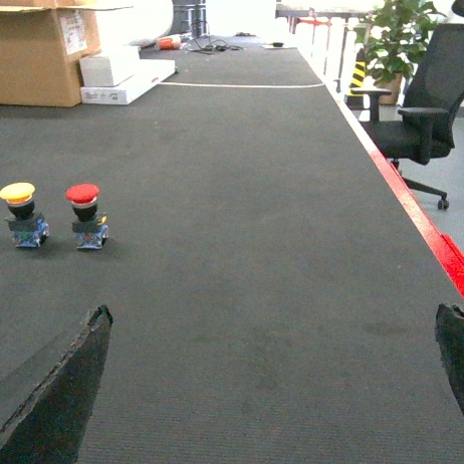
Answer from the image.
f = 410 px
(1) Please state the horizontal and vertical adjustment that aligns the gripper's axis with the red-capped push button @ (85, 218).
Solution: Move 19.7 centimeters to the left and 16.3 centimeters down.
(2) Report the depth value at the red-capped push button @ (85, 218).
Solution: That's 49.3 centimeters.
